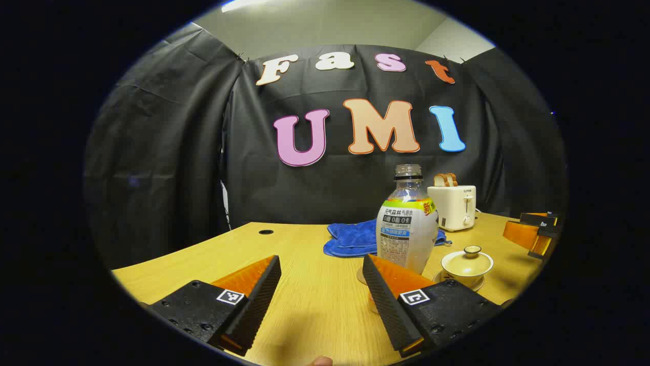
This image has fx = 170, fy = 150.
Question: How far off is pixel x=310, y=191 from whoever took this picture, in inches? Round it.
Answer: 29

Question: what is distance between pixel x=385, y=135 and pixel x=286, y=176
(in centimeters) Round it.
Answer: 51

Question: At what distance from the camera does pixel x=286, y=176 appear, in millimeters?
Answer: 735

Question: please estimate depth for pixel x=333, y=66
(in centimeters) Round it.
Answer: 73

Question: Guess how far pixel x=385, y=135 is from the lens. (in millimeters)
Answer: 697

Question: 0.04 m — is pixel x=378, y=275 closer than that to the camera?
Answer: No.

